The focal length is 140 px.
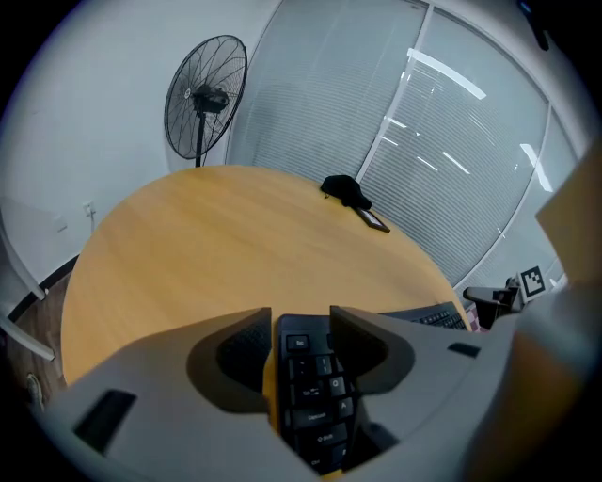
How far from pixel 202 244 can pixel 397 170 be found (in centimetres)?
92.6

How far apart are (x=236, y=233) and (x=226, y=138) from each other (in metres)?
1.212

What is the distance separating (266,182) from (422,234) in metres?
0.953

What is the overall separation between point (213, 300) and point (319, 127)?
0.963 m

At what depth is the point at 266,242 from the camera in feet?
0.717

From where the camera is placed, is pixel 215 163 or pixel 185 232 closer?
pixel 185 232

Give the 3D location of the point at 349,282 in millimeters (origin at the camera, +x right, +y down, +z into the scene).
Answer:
(75, 67, 212)

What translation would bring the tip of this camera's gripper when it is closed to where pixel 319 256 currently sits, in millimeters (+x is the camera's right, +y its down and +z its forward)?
(22, -27, 127)

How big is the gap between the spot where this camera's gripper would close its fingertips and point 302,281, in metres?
0.074

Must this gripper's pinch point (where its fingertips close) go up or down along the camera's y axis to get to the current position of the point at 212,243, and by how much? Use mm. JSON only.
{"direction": "up", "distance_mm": 50}

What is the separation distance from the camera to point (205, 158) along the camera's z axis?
89.1cm

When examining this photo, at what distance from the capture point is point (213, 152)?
3.032ft

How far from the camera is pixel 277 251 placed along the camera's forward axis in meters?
0.210

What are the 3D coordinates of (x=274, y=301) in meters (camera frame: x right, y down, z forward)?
(-0.030, 0.067, 0.147)

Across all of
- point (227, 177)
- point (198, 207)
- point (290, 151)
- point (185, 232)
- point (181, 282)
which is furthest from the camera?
point (290, 151)

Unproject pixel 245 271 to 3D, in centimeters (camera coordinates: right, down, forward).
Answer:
(-6.8, 3.8, 16.4)

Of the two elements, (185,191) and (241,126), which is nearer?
(185,191)

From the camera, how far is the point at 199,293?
0.396 ft

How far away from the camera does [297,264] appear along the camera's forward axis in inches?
8.09

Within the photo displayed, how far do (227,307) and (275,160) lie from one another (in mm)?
1010

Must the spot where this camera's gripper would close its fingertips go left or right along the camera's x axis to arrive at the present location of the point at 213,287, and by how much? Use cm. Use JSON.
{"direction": "left", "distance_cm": 10.2}

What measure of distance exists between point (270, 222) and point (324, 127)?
79.5 cm

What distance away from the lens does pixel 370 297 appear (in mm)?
198

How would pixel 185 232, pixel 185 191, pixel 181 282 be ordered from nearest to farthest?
pixel 181 282 < pixel 185 232 < pixel 185 191

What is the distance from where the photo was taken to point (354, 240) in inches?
13.17

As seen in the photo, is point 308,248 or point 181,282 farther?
point 308,248

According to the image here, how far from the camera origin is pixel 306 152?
81.0 centimetres
